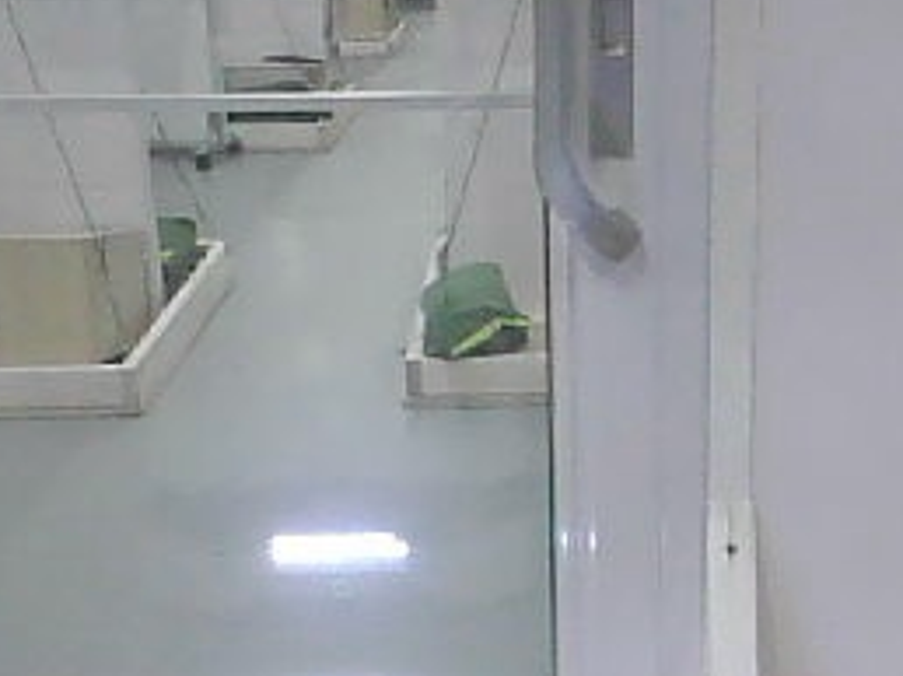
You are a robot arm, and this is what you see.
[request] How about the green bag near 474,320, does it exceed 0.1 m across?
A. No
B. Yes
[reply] A. No
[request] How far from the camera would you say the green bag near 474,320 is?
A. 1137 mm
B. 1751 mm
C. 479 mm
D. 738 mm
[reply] A. 1137 mm
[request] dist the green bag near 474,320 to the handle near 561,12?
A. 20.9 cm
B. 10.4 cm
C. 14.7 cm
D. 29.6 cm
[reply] A. 20.9 cm
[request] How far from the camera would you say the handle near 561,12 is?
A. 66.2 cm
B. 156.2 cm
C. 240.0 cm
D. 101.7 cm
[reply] D. 101.7 cm
